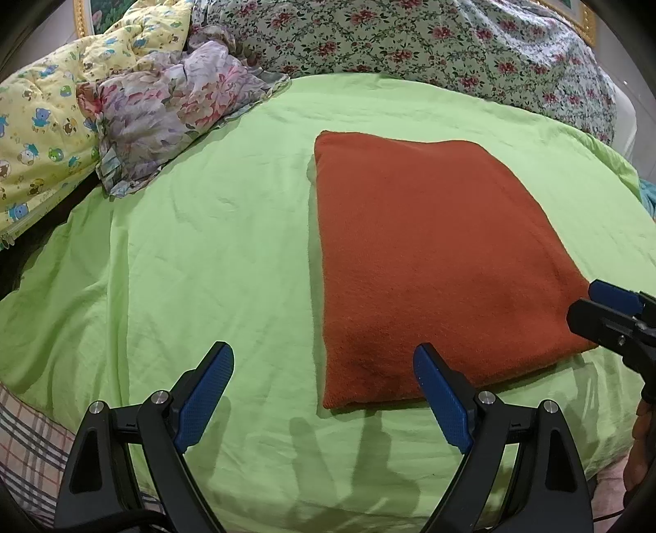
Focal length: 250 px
Input: Range to point (150, 221)?
Output: 27.7 centimeters from the camera.
Input: Range to point (187, 441)?
Output: 5.9 centimeters from the camera.
Input: Range to the orange knit garment located at (431, 263)?
Output: 18.1 centimeters from the camera.
Input: Range to the green bed sheet located at (197, 254)?
Output: 23.3 centimeters from the camera.
Input: Range to point (429, 101)?
Output: 42.6 centimeters from the camera.
Input: Range to point (372, 216)?
Output: 21.9 centimeters from the camera.
Input: Point (509, 174) — depth?
Output: Roughly 23.8 centimeters from the viewpoint.
